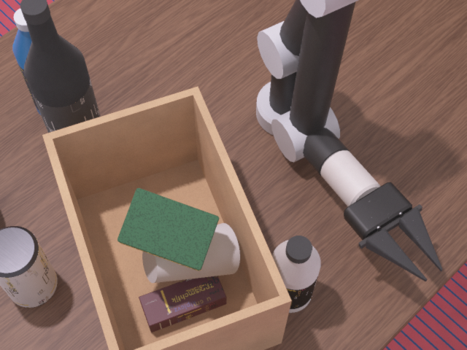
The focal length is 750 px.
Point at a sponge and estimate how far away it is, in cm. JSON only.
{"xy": [168, 229], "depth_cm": 87.9}
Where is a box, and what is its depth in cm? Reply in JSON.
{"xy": [182, 301], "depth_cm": 95.7}
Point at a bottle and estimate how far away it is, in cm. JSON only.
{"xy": [298, 270], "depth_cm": 87.9}
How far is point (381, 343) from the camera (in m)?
0.967
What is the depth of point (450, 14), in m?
1.220
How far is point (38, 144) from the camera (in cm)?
110.1
